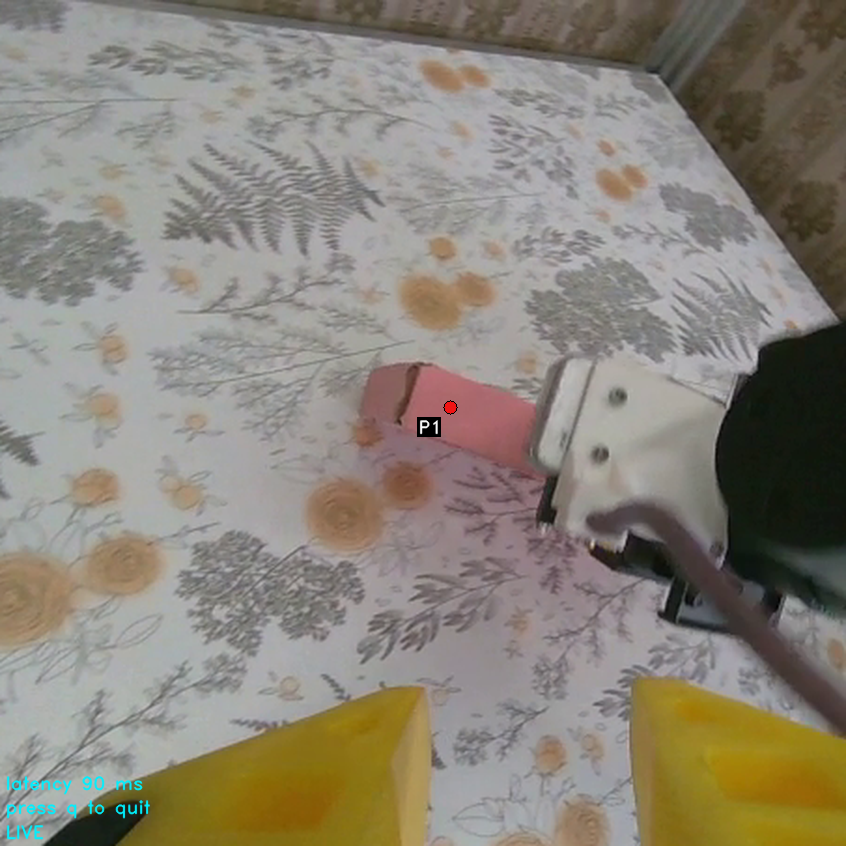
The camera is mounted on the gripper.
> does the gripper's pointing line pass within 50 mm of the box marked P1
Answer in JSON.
{"result": false}
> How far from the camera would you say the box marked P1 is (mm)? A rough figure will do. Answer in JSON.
{"result_mm": 354}
